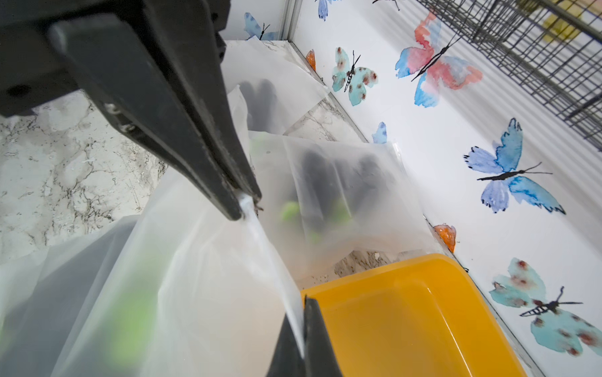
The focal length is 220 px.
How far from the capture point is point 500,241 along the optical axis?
15.42 inches

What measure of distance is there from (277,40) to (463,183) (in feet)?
2.029

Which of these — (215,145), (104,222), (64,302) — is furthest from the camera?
(104,222)

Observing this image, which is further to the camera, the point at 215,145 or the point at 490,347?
the point at 490,347

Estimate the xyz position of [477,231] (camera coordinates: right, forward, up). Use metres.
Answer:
(0.322, 0.417, -0.074)

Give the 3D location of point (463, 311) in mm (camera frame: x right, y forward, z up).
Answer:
(236, 332, -166)

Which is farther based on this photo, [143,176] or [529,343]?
[529,343]

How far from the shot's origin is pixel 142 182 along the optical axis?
0.324 meters

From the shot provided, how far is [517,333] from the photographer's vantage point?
1.318ft

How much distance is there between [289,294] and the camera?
8.7cm

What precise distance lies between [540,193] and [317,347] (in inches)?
17.38

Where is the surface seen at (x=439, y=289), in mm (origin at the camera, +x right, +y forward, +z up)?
(217, 358, -148)

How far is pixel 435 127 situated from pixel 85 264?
0.567 meters

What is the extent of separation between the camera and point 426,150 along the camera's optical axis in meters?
0.454

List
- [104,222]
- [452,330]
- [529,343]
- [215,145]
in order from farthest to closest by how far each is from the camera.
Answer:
1. [529,343]
2. [452,330]
3. [104,222]
4. [215,145]

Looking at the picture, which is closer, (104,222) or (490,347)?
(104,222)

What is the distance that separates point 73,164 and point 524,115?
2.126 ft

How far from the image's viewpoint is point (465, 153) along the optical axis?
402mm

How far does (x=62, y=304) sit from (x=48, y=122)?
0.847 feet

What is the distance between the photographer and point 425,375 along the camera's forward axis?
0.313 meters

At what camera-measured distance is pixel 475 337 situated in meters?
0.322

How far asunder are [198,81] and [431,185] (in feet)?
1.606

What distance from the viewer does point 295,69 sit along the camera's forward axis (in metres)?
0.572
